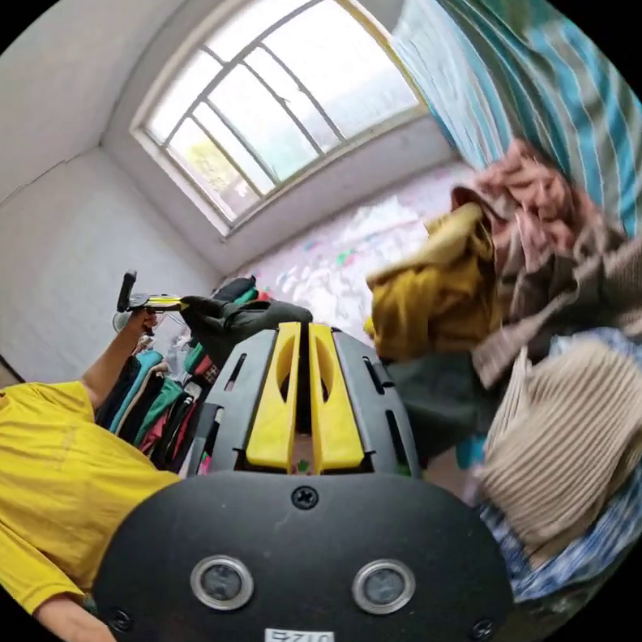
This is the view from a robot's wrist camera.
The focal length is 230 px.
> What's the camera's distance to the spot at (181, 230)?
Seen from the camera, the spot at (181, 230) lies at a depth of 2.43m.
> I need to know: is the spot at (177, 181) over 0.8m from the camera?
yes
> What's the depth of the spot at (125, 160) in this frame?
In camera coordinates, the spot at (125, 160) has a depth of 1.64m.
> How far away does the spot at (169, 407) sit from the point where this was shot?
Relative to the camera, the spot at (169, 407) sits at a depth of 0.90m.
> distance camera the spot at (253, 158)
The spot at (253, 158) lies at roughly 1.88m from the camera.
> How far into the scene is the spot at (228, 133), counting from the camera?
The range from the camera to the spot at (228, 133) is 1.68m.
> i need the depth for the spot at (128, 166)
The camera depth at the spot at (128, 166) is 1.72m.
